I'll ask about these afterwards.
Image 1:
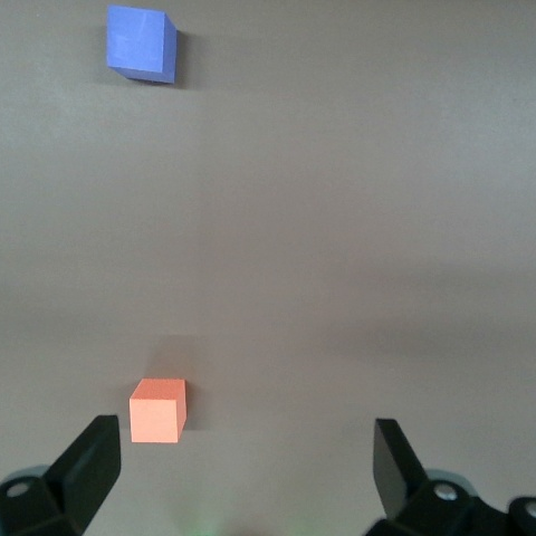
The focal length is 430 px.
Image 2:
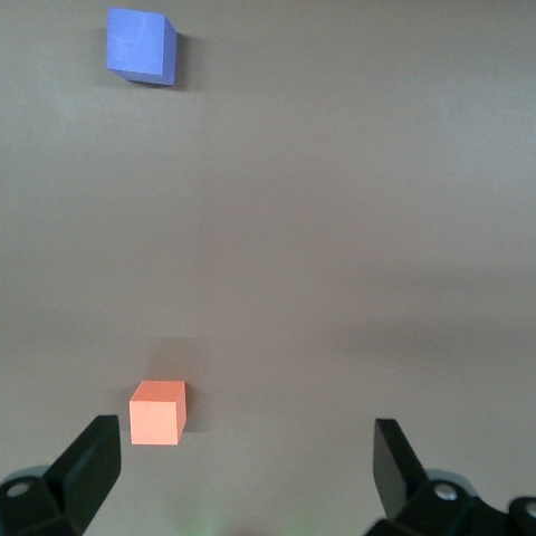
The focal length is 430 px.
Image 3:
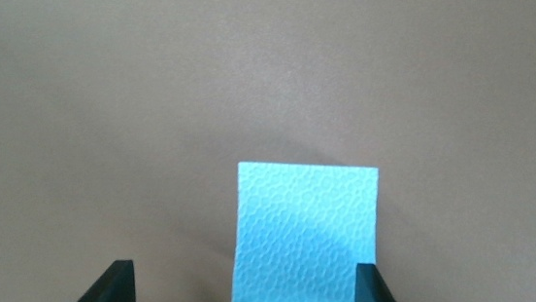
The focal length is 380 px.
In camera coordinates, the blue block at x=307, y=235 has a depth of 5.9 in.
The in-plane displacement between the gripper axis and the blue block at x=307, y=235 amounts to 1.0 in to the right and 0.8 in up.
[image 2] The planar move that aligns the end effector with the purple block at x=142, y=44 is 5.2 in to the left and 10.4 in up.
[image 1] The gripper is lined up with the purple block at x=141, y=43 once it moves 5.2 in to the left and 10.4 in up.
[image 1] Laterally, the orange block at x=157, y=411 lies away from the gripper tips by 5.6 in to the left.
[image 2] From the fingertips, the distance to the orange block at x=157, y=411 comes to 17.0 in.
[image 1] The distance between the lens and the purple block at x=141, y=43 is 17.9 in.
